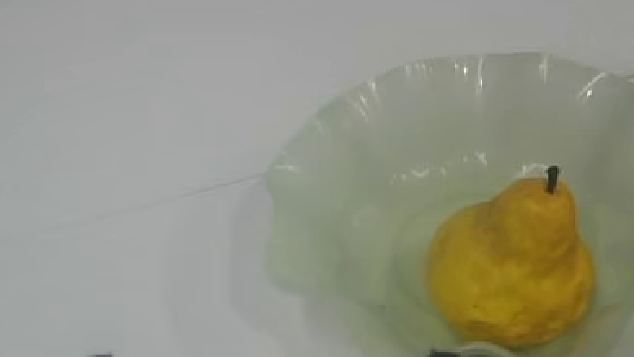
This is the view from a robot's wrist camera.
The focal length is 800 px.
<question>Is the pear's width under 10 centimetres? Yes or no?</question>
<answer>yes</answer>
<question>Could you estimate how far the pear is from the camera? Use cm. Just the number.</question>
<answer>34.7</answer>
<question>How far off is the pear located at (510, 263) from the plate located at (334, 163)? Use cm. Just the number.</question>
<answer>13.6</answer>
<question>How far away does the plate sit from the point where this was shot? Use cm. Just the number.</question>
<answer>45.6</answer>
